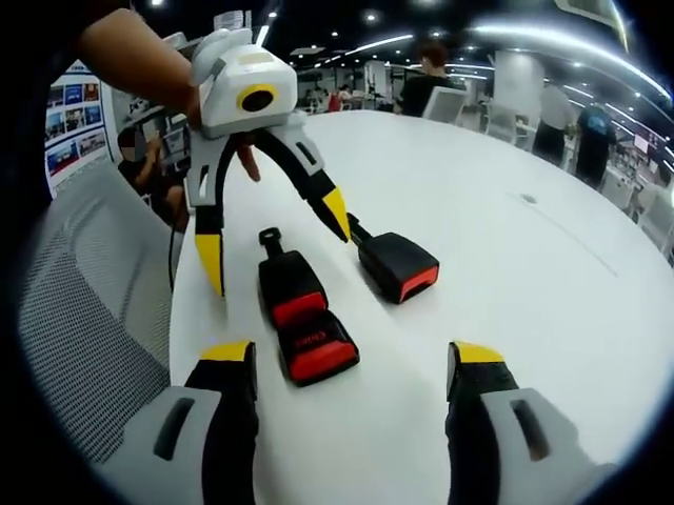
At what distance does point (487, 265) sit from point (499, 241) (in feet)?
0.20

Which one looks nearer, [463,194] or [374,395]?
[374,395]

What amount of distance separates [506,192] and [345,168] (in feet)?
1.13

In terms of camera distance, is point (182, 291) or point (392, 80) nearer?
point (182, 291)

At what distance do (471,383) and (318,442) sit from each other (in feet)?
0.33

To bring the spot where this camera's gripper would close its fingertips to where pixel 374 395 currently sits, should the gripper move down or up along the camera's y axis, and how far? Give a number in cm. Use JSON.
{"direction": "down", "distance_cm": 3.7}

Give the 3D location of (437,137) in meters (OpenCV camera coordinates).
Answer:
(0.355, -0.428, 0.705)

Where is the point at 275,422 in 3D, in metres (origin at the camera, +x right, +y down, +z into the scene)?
(-0.046, 0.116, 0.113)

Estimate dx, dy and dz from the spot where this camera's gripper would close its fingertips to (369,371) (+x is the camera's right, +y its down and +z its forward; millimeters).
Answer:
(15, 25, 17)

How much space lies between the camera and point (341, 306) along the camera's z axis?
19.0 cm

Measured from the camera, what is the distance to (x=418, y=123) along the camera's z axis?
96.4 cm

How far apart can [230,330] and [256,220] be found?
18.6 cm

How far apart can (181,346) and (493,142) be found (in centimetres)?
115.8

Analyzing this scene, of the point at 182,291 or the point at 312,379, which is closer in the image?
the point at 312,379

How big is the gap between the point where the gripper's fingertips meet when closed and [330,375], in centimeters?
3.0

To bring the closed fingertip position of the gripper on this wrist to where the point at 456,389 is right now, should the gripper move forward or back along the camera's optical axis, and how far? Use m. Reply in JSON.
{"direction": "back", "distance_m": 0.025}

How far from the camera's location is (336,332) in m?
0.14

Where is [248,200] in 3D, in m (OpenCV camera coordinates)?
(-0.172, -0.093, 0.373)

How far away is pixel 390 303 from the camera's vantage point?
0.19 m

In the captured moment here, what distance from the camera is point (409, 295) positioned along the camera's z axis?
187 millimetres

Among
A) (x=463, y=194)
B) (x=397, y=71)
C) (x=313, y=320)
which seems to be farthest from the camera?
(x=397, y=71)

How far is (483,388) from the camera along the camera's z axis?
80 millimetres

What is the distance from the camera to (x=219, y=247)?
0.16 meters

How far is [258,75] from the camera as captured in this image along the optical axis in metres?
0.10

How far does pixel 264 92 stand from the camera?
0.11 metres

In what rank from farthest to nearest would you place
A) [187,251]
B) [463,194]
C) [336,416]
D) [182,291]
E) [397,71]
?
[397,71] > [463,194] > [187,251] > [182,291] > [336,416]

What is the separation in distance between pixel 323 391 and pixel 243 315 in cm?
10.2
